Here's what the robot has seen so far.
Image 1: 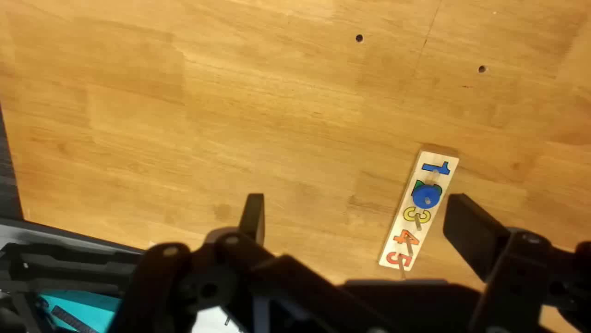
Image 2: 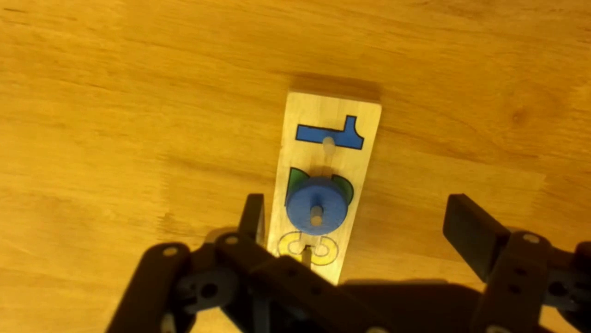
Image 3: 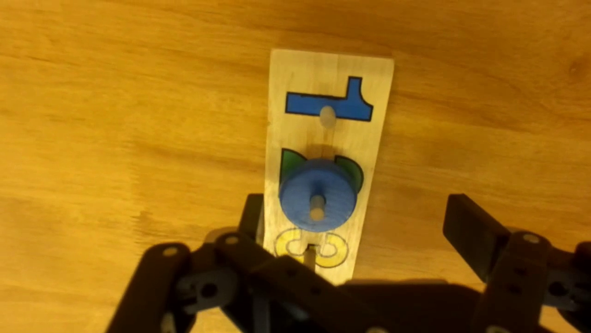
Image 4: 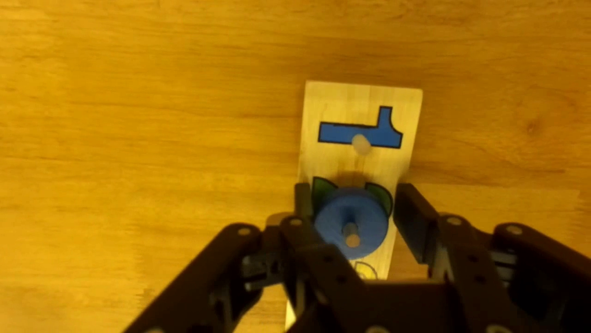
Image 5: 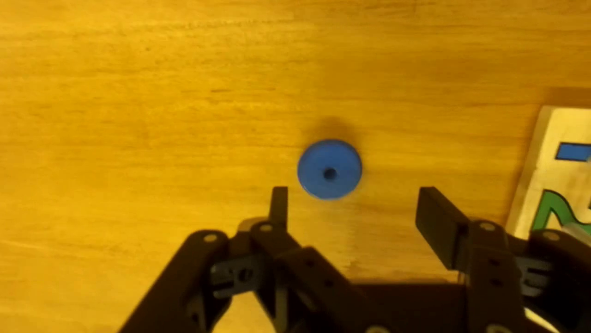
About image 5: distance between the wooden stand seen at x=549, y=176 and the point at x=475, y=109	54 mm
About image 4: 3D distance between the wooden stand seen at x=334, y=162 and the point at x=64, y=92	138 mm
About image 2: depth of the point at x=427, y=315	83 mm
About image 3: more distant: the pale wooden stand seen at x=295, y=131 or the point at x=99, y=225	the point at x=99, y=225
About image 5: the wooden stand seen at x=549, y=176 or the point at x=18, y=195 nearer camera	the wooden stand seen at x=549, y=176
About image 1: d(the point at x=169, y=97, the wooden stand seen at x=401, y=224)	405 mm
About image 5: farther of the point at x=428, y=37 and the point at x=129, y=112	the point at x=129, y=112
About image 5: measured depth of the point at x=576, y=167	182 mm
